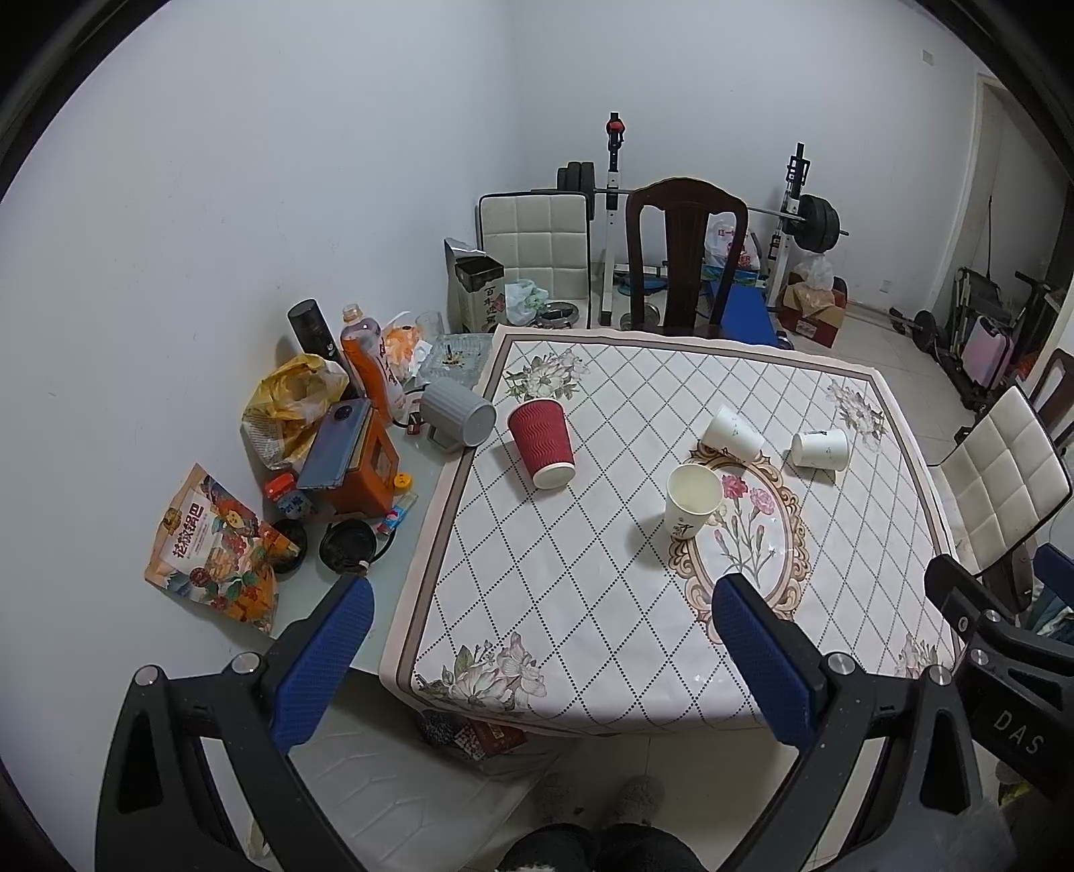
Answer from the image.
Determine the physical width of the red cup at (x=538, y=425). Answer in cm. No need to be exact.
Approx. 7 cm

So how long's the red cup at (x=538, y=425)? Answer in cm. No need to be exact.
Approx. 13 cm

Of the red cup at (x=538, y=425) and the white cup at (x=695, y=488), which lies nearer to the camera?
The white cup

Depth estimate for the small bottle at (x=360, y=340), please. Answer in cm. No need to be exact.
Approx. 58 cm

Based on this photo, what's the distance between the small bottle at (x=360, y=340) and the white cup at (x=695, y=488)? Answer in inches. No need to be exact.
Approx. 21 in

